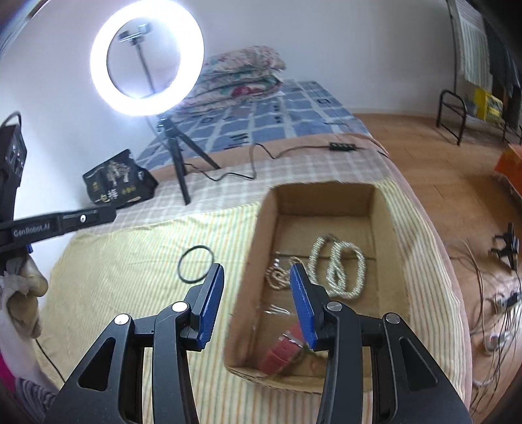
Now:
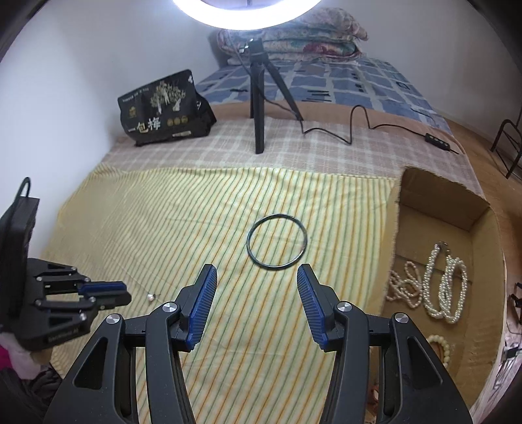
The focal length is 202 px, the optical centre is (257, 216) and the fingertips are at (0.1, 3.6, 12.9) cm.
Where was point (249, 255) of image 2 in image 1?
[179, 276]
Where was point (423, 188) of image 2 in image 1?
[298, 197]
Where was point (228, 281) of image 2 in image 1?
[168, 295]
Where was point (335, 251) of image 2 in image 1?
[233, 262]
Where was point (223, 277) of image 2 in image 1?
[165, 294]
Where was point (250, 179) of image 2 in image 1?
[178, 226]
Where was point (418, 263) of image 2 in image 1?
[302, 256]
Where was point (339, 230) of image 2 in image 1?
[236, 247]
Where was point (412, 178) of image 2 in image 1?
[285, 193]
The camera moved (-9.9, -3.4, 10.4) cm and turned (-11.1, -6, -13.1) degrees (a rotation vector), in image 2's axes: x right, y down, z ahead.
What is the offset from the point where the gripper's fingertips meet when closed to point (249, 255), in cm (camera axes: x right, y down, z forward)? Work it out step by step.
Match in image 1: (179, 276)
Lens distortion: too large to triangulate
Depth ≈ 22.6 cm
Right of the camera = (x − centre x) × depth / focal length = (249 − 257) × 22.6 / 202 = -0.9 cm
Down from the camera = (y − centre y) × depth / focal length = (255 − 216) × 22.6 / 202 = 4.4 cm
From the fingertips = (right, down, depth) − fingertips = (-0.9, 4.4, 22.6) − (0.1, 3.6, 12.9) = (-1.0, 0.8, 9.7) cm
Is that point where the fingertips would close? no
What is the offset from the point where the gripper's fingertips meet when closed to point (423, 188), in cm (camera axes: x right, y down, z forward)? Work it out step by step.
Match in image 1: (298, 197)
Lens distortion: too large to triangulate
Depth ≈ 18.4 cm
Right of the camera ≈ 20.7 cm
Down from the camera ≈ -3.5 cm
From the fingertips = (right, down, depth) − fingertips = (20.7, -3.5, 18.4) − (0.1, 3.6, 12.9) = (20.6, -7.1, 5.5) cm
Is that point where the fingertips would close? no
